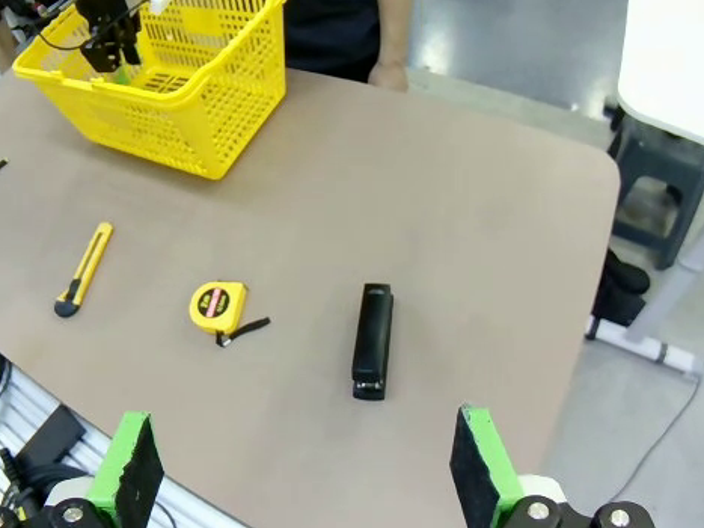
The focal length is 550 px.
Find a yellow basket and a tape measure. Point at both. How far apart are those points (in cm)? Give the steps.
Yellow basket: pixel (187, 109), depth ≈ 58.2 cm
Tape measure: pixel (217, 302), depth ≈ 61.5 cm
Difference across the image ≈ 21.6 cm
Depth difference = 61.5 − 58.2 = 3.3 cm
Straight-line distance = √(difference across the image² + depth difference²) = √(21.6² + 3.3²) = 21.9 cm
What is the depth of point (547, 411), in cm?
49.8
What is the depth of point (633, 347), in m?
1.35
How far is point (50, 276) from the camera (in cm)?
70.9
